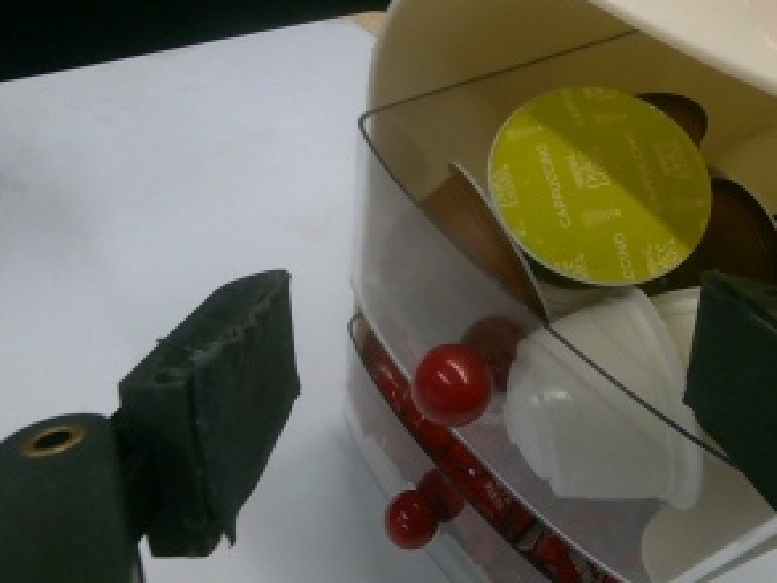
Query: Teleop here, how wide is the smaller red knob so I can set the jaws? Roughly is fine. Use a full sentence.
Result: For the smaller red knob, the width is 17 mm.
Query: Tell me how far into the scene the smaller red knob sits, measured from the camera. Roughly is fine. Use a full sentence.
Result: In camera coordinates, the smaller red knob has a depth of 177 mm.
